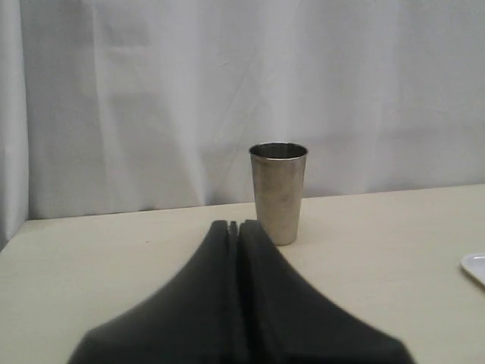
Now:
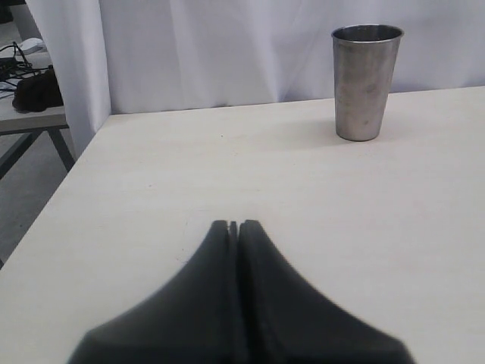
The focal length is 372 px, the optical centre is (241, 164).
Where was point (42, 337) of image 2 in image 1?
out of view
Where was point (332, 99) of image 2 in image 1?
[253, 204]
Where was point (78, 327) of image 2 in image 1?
out of view
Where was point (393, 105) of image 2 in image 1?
[307, 209]
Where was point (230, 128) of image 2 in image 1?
[156, 233]
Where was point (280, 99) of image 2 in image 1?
[206, 203]
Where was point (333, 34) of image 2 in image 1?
[250, 150]
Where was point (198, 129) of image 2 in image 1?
[123, 235]
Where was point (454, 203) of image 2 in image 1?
[363, 306]
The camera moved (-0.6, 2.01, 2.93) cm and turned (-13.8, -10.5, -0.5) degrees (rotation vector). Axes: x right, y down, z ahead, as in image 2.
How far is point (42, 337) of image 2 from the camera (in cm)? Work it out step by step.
Same point in image 1: out of view, so can't triangulate
Depth: about 31.0 cm
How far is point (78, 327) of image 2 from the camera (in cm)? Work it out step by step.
Same point in image 1: out of view, so can't triangulate
Depth: about 31.5 cm
